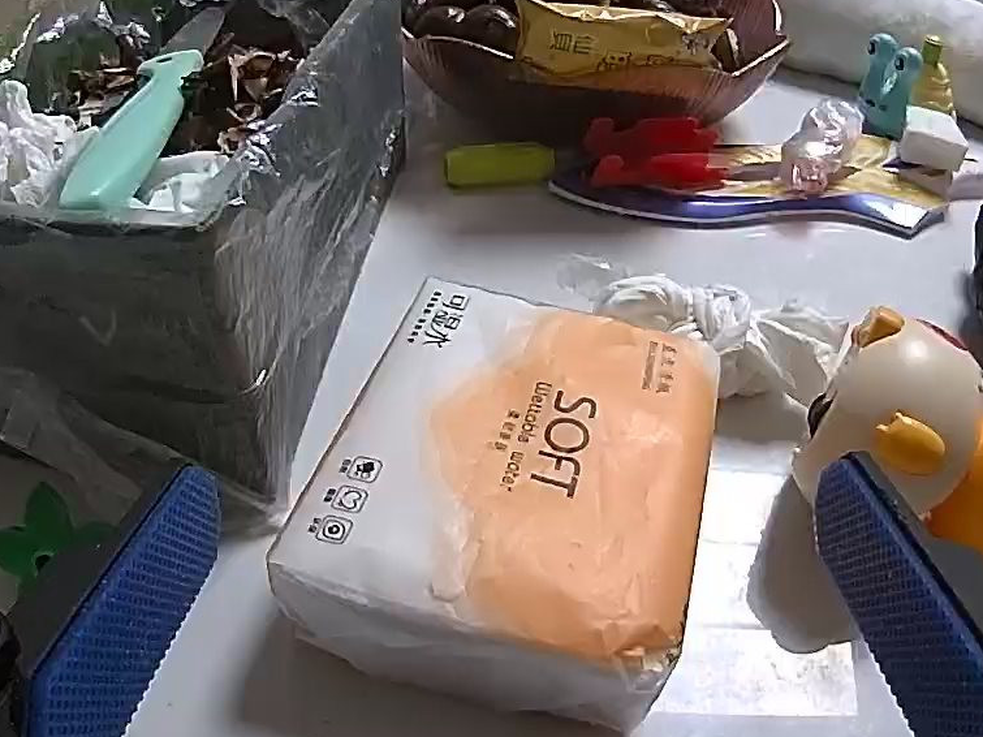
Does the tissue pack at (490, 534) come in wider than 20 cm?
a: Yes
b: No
b: No
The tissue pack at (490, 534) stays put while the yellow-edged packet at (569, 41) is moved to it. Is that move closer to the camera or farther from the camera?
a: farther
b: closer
b: closer
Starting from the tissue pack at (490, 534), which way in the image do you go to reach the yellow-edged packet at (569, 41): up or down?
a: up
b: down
a: up
